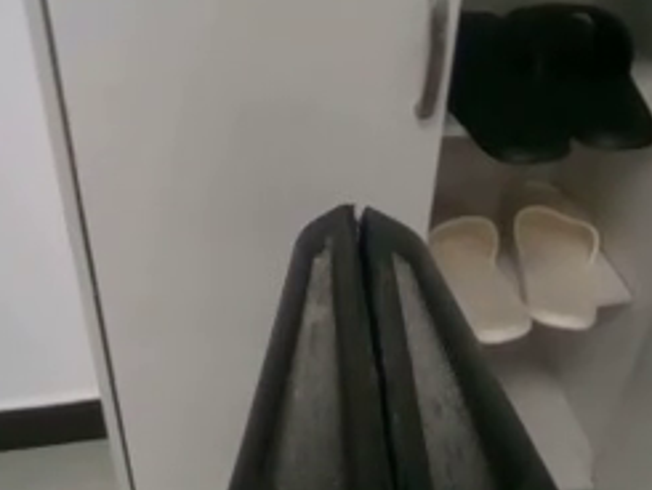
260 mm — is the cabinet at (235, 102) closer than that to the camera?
No
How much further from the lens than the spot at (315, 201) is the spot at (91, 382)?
About 466 mm further away.
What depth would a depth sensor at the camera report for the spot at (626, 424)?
About 899 mm from the camera.
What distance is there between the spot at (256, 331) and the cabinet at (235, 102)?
I'd say 205 mm.
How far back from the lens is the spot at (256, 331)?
About 680 mm from the camera.
